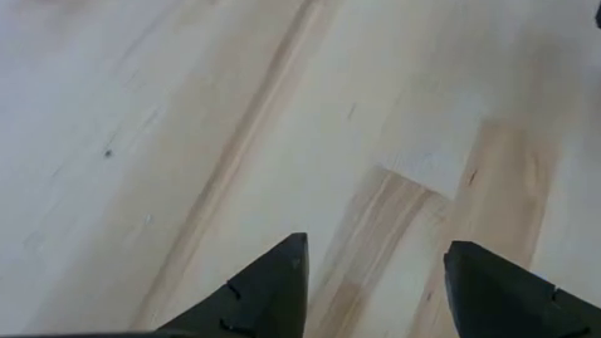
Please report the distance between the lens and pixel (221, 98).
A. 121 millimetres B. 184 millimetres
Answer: B
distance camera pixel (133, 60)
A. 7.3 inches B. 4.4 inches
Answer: A
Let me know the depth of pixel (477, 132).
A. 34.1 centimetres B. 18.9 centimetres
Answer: B
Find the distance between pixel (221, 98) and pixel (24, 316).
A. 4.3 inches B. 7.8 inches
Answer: A
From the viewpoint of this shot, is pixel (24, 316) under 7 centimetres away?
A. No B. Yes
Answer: A
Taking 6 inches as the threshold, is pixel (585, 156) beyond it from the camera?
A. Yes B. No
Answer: A
